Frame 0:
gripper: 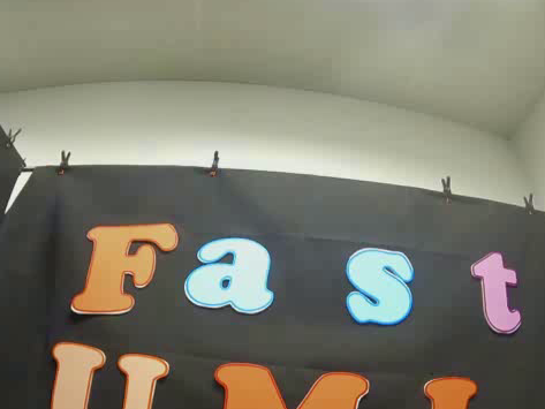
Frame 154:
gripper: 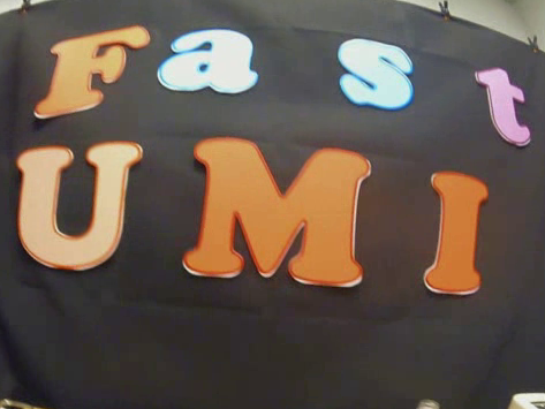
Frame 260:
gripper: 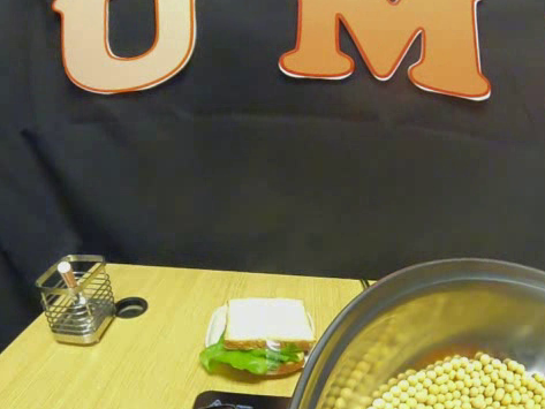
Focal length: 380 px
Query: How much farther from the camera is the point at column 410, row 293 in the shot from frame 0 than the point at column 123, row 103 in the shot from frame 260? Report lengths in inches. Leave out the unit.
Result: 10.4
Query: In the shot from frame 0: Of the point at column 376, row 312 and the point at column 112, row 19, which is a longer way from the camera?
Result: point at column 112, row 19
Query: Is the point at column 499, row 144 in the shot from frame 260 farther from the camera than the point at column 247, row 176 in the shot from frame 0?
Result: No.
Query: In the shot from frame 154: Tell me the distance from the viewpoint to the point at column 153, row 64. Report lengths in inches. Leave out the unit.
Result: 28.5
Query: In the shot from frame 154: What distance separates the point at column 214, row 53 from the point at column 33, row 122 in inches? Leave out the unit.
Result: 17.1
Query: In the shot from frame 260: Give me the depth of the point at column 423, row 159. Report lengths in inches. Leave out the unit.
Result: 21.2
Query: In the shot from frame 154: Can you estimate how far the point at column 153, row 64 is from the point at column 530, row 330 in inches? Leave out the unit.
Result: 42.8
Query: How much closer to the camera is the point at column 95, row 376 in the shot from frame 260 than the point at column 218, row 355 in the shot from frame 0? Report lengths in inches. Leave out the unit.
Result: 14.7
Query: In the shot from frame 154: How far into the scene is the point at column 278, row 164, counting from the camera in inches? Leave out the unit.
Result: 27.0
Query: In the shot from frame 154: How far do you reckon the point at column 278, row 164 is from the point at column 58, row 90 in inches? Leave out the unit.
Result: 21.3
